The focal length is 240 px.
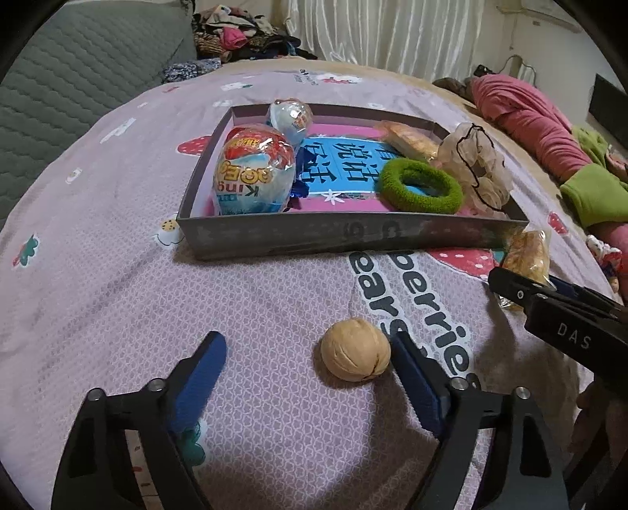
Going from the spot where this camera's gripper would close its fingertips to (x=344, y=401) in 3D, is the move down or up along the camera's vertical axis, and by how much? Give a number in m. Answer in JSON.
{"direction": "down", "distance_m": 0.029}

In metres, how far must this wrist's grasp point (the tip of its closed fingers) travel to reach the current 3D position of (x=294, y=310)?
0.01

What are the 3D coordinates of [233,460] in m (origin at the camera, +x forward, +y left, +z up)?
(0.078, 0.034, -0.085)

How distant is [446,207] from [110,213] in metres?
0.30

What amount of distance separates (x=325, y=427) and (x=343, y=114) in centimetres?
35.0

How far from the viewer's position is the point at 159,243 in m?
0.15

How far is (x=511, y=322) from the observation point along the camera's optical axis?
12.7 centimetres

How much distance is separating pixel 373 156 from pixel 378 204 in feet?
0.30

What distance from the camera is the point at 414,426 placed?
9.2 cm

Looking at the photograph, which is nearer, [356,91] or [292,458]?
[292,458]

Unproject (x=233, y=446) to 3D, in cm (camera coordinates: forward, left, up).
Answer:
(8.3, 3.4, -8.0)

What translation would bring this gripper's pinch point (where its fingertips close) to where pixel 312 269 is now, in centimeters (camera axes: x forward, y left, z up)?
(2.5, -0.2, 3.4)

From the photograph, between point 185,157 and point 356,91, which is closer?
point 185,157

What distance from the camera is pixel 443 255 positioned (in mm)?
170

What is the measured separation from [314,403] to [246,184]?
0.12 meters

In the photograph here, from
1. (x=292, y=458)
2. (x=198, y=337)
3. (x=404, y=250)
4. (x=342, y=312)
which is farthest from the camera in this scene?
(x=404, y=250)

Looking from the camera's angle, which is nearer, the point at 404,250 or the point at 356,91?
the point at 404,250

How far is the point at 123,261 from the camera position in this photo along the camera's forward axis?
13.8 cm

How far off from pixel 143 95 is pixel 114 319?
0.75 metres

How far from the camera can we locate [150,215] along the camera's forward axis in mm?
168

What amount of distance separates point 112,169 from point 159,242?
0.596ft

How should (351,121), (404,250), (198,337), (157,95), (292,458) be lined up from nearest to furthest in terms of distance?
(292,458), (198,337), (404,250), (351,121), (157,95)

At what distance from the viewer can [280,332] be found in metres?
0.13

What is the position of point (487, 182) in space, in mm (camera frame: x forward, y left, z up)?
(185, -179, 87)

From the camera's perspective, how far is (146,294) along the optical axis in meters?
0.13

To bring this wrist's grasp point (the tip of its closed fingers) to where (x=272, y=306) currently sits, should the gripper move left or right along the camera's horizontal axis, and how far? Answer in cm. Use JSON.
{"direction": "left", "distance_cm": 2.1}

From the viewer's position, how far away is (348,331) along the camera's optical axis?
0.10m
